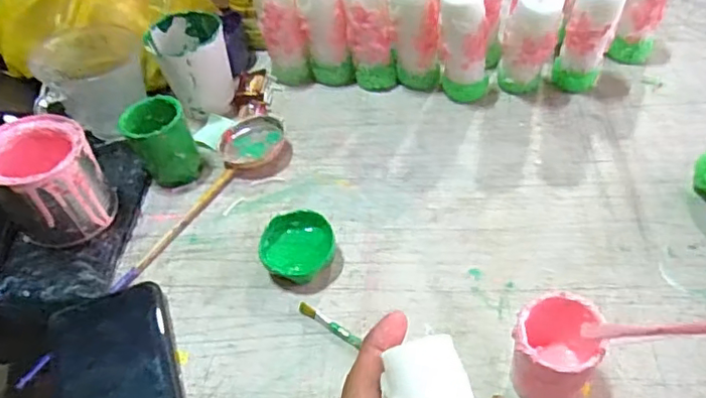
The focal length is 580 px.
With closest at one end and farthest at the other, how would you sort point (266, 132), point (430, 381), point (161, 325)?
1. point (430, 381)
2. point (161, 325)
3. point (266, 132)

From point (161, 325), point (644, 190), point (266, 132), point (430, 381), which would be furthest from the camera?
point (266, 132)

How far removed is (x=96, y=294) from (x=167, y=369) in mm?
93

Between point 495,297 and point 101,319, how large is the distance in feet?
0.93

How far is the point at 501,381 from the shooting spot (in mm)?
365

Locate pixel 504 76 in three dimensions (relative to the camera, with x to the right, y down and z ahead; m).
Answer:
(0.148, -0.119, 0.564)

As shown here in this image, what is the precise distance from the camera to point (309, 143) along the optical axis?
1.790ft

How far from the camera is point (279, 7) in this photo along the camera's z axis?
539 mm

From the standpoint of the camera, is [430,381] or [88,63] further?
[88,63]

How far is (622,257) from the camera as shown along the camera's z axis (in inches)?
16.45

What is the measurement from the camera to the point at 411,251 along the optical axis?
445mm

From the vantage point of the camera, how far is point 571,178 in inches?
18.82

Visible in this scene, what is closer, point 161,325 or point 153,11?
point 161,325

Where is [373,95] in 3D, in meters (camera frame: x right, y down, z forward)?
(0.021, -0.102, 0.581)

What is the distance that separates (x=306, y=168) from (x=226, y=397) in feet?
0.71

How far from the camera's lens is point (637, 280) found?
40.2 centimetres

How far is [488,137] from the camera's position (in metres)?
0.52

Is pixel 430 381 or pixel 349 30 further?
pixel 349 30

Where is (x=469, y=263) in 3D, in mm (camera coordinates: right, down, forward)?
(89, 49, 431)

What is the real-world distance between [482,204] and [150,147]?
27.1cm

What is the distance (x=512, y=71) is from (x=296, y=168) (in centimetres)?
22.0

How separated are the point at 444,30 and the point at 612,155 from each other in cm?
18.3

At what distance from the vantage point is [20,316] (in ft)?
1.46
